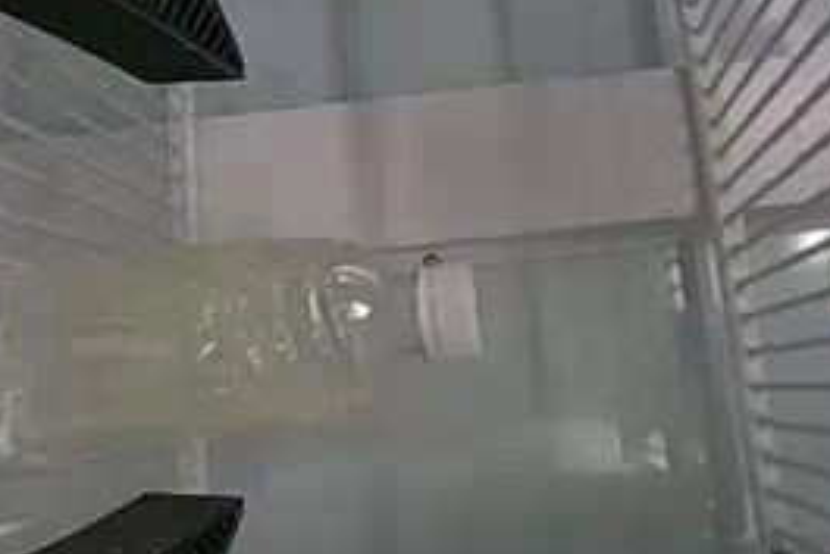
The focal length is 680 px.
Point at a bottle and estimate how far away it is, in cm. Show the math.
Location: (155, 345)
Edge pixels: (201, 245), (223, 431)
Span in the image = sqrt((223 - 201)^2 + (431 - 245)^2) = 187 px
Actual span ≈ 5.7 cm
Depth = focal length * actual span / span in the image = 680 * 5.7 / 187 = 20.7 cm
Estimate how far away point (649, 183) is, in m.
0.36
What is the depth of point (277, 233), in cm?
36.1
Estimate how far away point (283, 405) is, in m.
0.20
